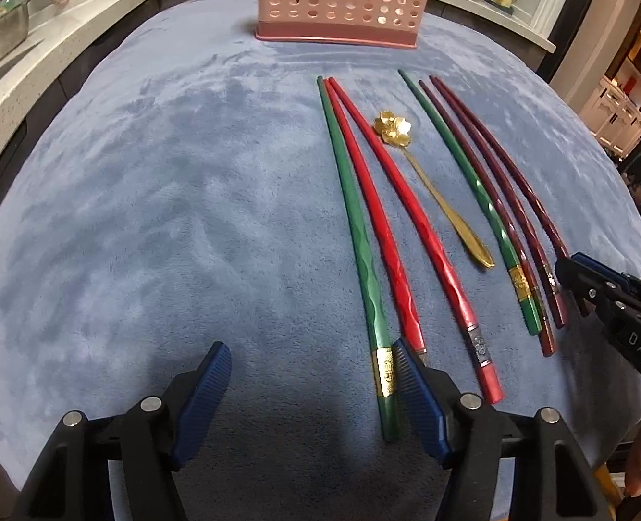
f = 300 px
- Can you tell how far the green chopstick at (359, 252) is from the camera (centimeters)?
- 13.7 centimeters
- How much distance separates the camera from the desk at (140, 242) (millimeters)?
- 126 millimeters
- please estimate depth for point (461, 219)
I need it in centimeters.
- 15.4 centimeters
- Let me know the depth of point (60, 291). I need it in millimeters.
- 109 millimeters
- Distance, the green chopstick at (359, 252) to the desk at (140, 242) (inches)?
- 4.2 inches
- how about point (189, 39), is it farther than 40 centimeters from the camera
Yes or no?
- no
